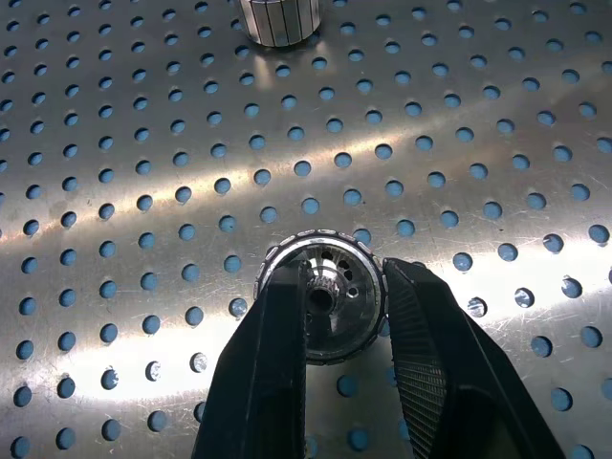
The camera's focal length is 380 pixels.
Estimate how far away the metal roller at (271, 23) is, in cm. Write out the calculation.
Physical size ≈ 4.0 cm
Opposite edges: (242, 23), (319, 23)
Size in pixels = 319 - 242 = 77 px
Distance = focal length × physical size / size in pixels = 380 × 4.0 / 77 = 19.7 cm
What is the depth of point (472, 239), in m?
0.15
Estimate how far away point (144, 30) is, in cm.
21.4
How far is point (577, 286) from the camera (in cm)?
14.4
